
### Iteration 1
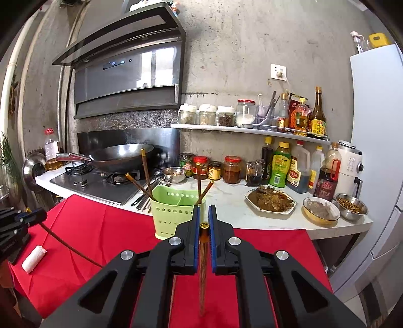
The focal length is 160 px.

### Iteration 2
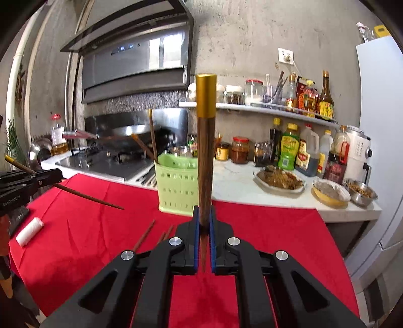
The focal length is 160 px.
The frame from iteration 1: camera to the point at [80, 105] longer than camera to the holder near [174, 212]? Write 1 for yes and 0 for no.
1
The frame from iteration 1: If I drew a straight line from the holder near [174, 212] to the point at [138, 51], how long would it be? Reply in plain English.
Straight-line distance, the holder near [174, 212] to the point at [138, 51]: 89.0 centimeters.
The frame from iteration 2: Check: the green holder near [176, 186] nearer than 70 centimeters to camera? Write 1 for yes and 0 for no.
1
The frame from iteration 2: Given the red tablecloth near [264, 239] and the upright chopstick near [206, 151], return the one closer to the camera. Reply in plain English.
Between the red tablecloth near [264, 239] and the upright chopstick near [206, 151], the one closer to the camera is the upright chopstick.
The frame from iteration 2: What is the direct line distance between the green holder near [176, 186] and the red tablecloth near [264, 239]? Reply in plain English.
The straight-line distance between the green holder near [176, 186] and the red tablecloth near [264, 239] is 24.3 centimeters.
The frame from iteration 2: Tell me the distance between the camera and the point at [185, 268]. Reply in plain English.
Measured from the camera, the point at [185, 268] is 6.4 centimeters away.
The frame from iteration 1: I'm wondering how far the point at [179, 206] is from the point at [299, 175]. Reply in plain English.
From the point at [299, 175] to the point at [179, 206] it is 64.0 centimeters.
